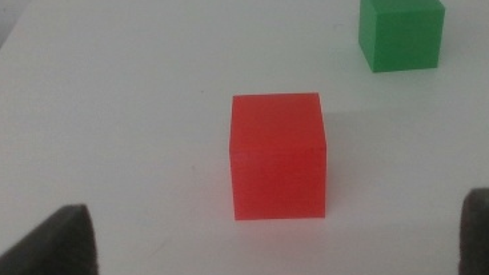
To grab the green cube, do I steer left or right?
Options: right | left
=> right
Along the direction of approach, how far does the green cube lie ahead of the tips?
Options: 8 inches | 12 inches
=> 12 inches
